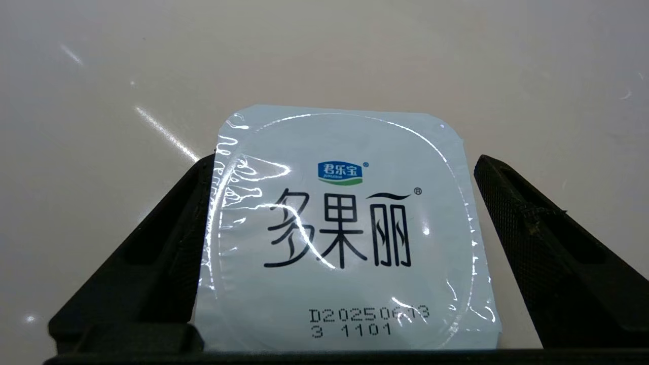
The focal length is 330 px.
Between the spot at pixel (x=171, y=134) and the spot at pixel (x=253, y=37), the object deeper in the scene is the spot at pixel (x=253, y=37).
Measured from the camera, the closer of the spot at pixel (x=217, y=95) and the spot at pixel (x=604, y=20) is the spot at pixel (x=217, y=95).
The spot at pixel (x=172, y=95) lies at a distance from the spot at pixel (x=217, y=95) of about 2.3 cm.
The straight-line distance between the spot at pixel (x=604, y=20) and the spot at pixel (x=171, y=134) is 28.7 cm.
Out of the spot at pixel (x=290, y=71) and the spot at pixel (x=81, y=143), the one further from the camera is the spot at pixel (x=290, y=71).
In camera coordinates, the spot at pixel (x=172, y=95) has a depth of 17.1 cm.
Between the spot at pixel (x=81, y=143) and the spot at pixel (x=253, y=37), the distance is 10.7 cm.
